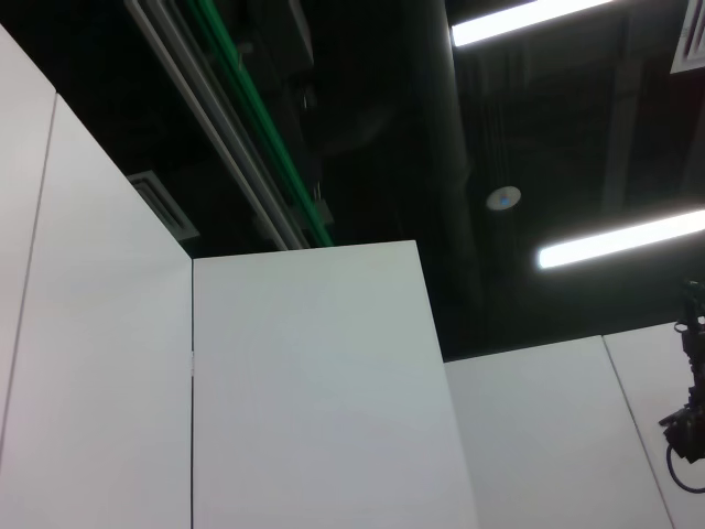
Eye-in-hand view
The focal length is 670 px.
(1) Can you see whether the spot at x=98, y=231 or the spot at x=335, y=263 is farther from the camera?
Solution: the spot at x=335, y=263
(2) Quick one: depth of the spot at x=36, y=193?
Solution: 71.9 cm
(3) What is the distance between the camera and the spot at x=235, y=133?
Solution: 261.5 cm
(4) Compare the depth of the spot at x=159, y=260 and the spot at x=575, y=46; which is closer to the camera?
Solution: the spot at x=159, y=260
